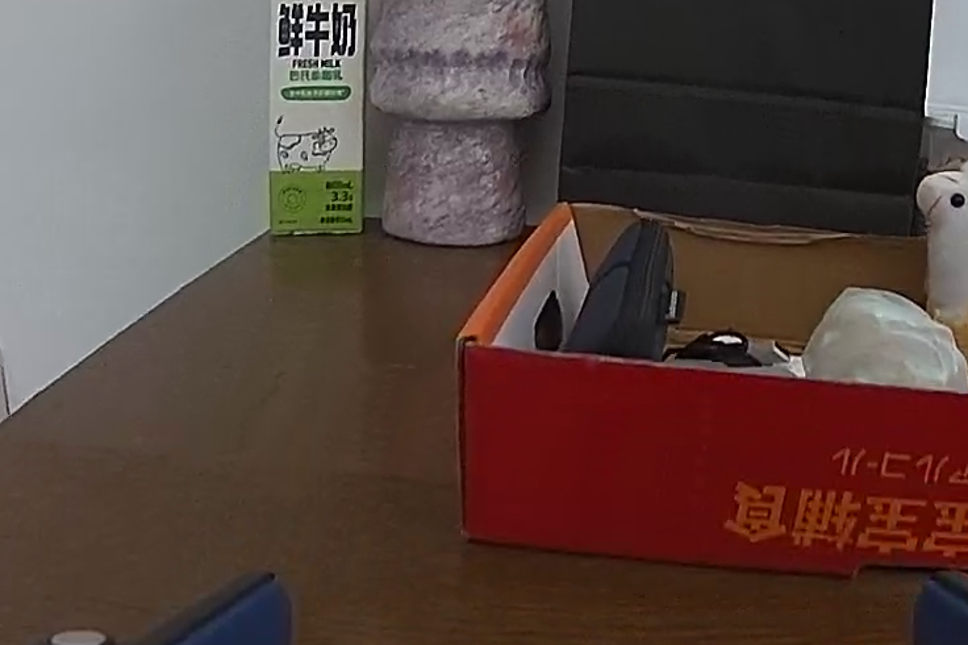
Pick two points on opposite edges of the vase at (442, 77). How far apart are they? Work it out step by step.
True span ~ 12.7 cm
Edge pixels: (370, 75), (547, 80)
Span in pixels = sqrt((547 - 370)**2 + (80 - 75)**2) = 177 px
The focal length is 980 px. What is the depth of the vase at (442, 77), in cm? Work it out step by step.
Depth = focal length * true span / span in pixels = 980 * 12.7 / 177 = 70.3 cm
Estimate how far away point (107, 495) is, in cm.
33.3
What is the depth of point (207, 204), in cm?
81.9
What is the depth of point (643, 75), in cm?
66.4
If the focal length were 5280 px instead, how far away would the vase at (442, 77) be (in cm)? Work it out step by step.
Depth = focal length * true span / span in pixels = 5280 * 12.7 / 177 = 378.8 cm
